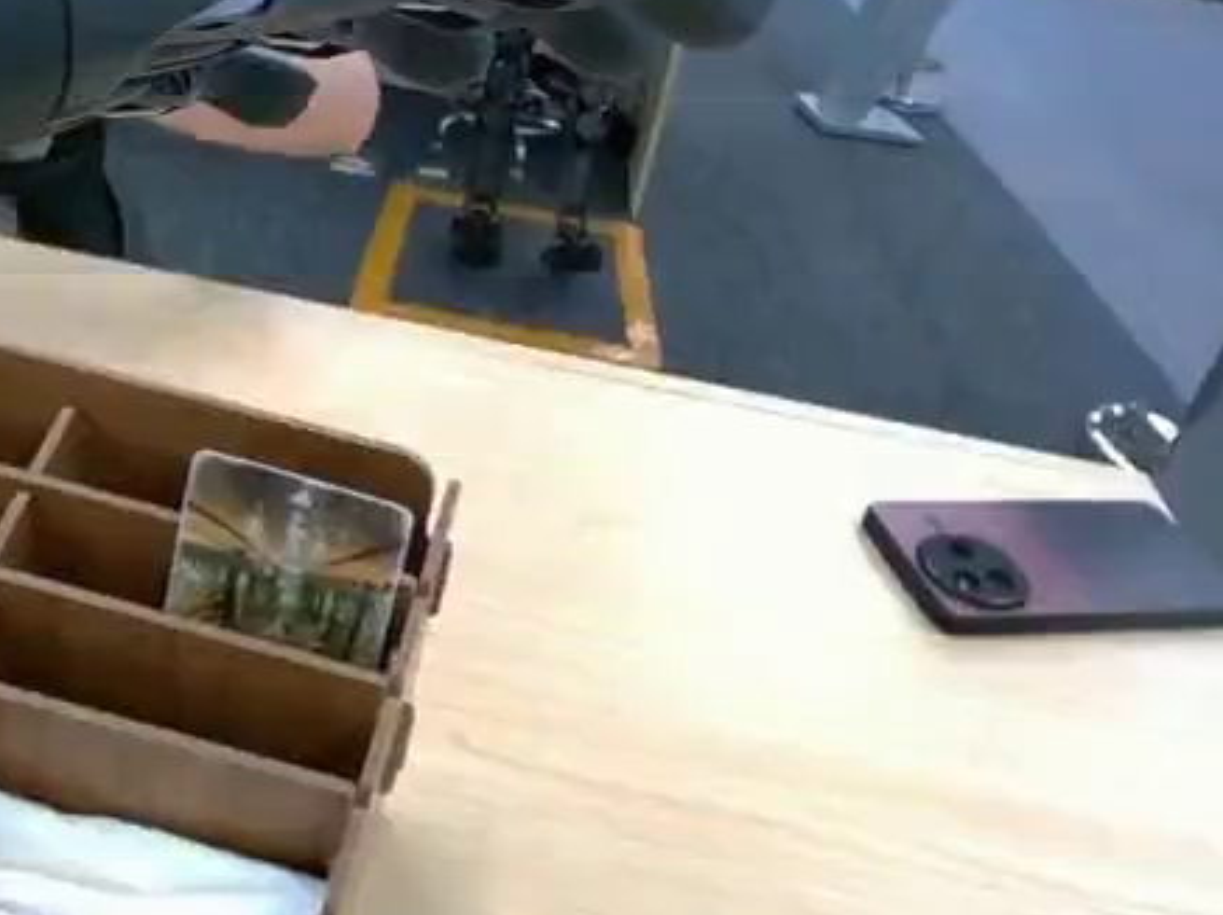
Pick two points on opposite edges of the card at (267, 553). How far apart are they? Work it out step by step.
Actual size ≈ 5.5 cm
Edge pixels: (177, 528), (409, 592)
Size in the image = √((409 - 177)² + (592 - 528)²) = 241 px
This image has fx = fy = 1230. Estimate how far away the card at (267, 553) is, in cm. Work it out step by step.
Depth = focal length · actual size / size in the image = 1230 · 5.5 / 241 = 28.1 cm
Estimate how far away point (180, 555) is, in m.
0.283
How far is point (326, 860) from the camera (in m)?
0.258
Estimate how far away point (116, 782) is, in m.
0.261
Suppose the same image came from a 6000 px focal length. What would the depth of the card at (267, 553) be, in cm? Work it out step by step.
Depth = focal length · actual size / size in the image = 6000 · 5.5 / 241 = 136.9 cm
